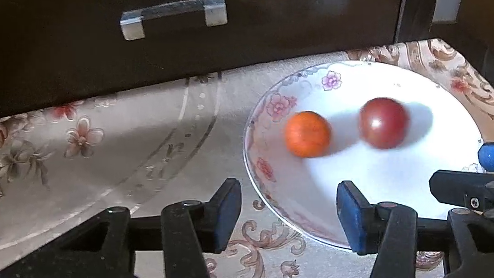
In the image, the floral cloth @ (x=148, y=149) is, relative to the orange fruit @ (x=308, y=132), on the left.
Since the red fruit @ (x=383, y=118) won't move, the floral cloth @ (x=148, y=149) must go to the right in the image to meet it.
